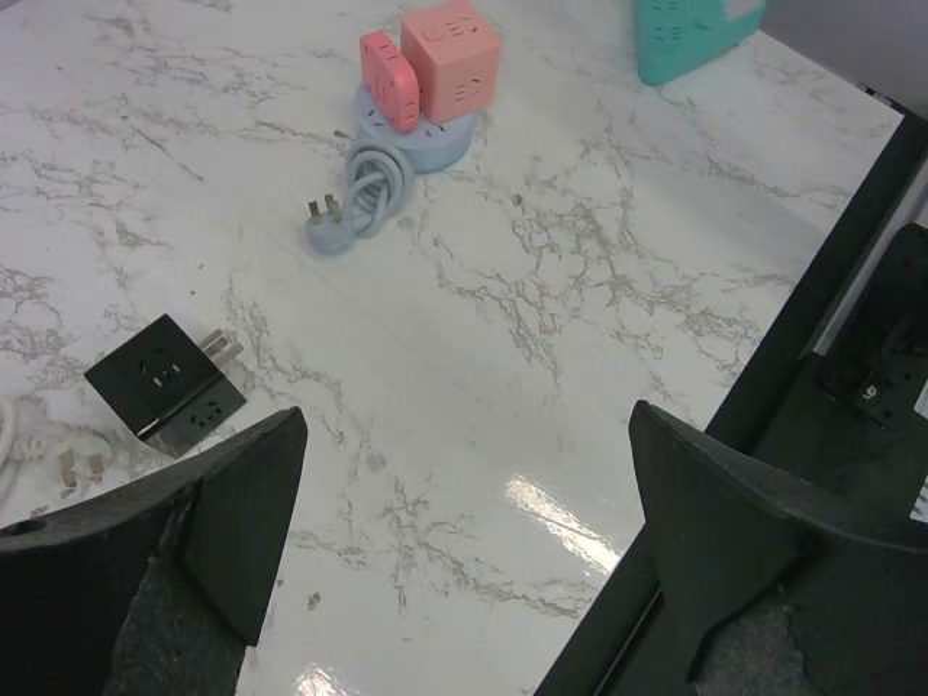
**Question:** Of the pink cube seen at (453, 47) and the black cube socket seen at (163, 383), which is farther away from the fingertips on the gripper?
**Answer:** the pink cube

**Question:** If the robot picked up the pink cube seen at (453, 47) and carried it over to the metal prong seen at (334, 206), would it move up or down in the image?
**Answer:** down

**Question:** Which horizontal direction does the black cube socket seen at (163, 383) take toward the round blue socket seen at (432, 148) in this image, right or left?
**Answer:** right

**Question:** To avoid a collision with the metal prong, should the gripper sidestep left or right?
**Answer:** right

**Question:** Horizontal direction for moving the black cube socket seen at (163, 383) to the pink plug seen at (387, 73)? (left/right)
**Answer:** right

